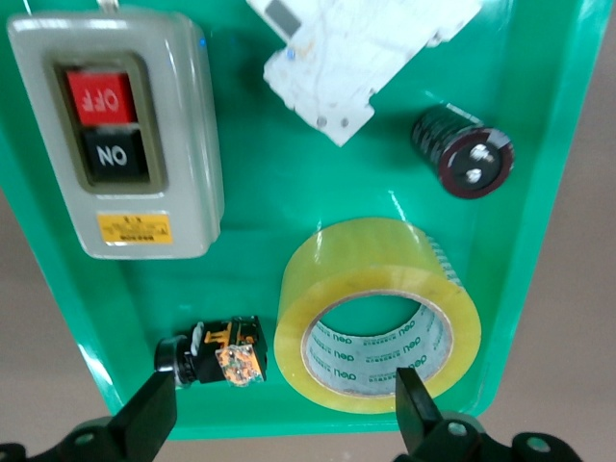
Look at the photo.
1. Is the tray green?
Yes, the tray is green.
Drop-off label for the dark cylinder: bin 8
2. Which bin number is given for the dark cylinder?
The dark cylinder should go in bin 8.
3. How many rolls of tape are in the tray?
One roll
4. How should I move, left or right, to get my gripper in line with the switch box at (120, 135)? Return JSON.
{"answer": "left"}
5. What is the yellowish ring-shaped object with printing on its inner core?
It is a roll of packing tape.
